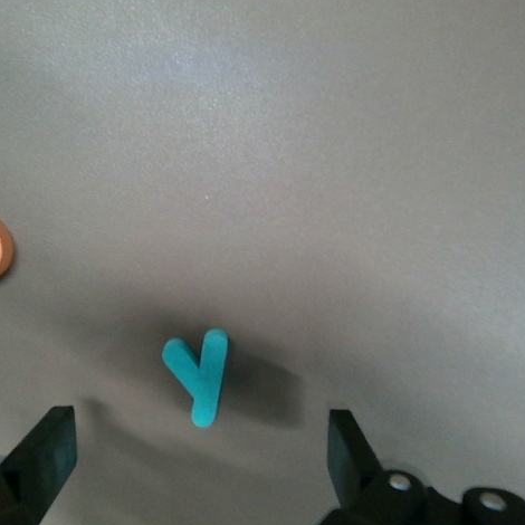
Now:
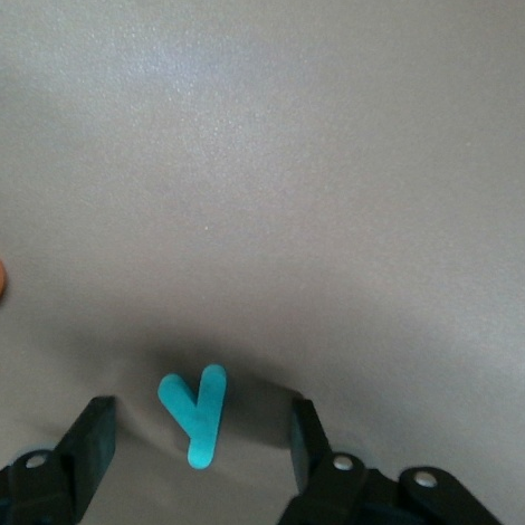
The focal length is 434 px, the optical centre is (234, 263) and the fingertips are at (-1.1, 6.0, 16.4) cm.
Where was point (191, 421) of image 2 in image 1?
[194, 383]
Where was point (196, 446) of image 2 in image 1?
[199, 406]
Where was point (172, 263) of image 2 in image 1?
[174, 231]
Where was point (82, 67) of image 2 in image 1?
[83, 40]
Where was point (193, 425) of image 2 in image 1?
[196, 386]
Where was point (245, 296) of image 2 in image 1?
[245, 264]
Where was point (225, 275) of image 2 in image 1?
[225, 242]
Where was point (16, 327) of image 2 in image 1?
[25, 295]
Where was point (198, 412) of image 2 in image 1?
[201, 374]
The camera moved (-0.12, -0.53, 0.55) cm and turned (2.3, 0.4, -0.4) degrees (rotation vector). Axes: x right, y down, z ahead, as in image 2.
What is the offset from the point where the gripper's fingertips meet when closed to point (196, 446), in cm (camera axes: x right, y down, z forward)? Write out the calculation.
In image 1: (199, 406)
Lens distortion: small
Without the rotation = (199, 406) rotated by (-2.3, -0.4, 0.4) degrees = (194, 425)
Shift in y = 425 - 446 = -21 px
Pixels from centre = 425 - 263 = 162 px
Depth = (focal length × move down - pixels from centre × move ahead) / shift = (434 × (-0.53) - 162 × 0.55) / (-21) = (-230.02 - 89.1) / (-21) = -319.12 / (-21) = 15.2 cm
Right of the camera = (x - centre x) × depth / focal length = (196 - 234) × 15.2 / 434 = -1.3 cm
Down from the camera = (y - centre y) × depth / focal length = (446 - 263) × 15.2 / 434 = 6.4 cm
Offset = (right, down, depth) - fingertips = (-1.3, 6.4, 15.2) - (-1.1, 6.0, 16.4) = (-0.2, 0.4, -1.2) cm
Would closing now pinch that exact spot? yes
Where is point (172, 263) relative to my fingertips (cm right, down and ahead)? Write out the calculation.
In image 1: (174, 231)
Lens distortion: small
Without the rotation = (174, 231) rotated by (-2.3, -0.4, 0.4) degrees = (171, 248)
Shift in y = 248 - 263 = -15 px
Pixels from centre = 248 - 263 = -15 px
Depth = (focal length × move down - pixels from centre × move ahead) / shift = (434 × (-0.53) - (-15) × 0.55) / (-15) = (-230.02 - (-8.25)) / (-15) = -221.77 / (-15) = 14.8 cm
Right of the camera = (x - centre x) × depth / focal length = (172 - 234) × 14.8 / 434 = -2.1 cm
Down from the camera = (y - centre y) × depth / focal length = (263 - 263) × 14.8 / 434 = 0.0 cm
Offset = (right, down, depth) - fingertips = (-2.1, 0.0, 14.8) - (-1.1, 6.0, 16.4) = (-1.0, -6.0, -1.6) cm
Would closing now pinch that exact spot? no
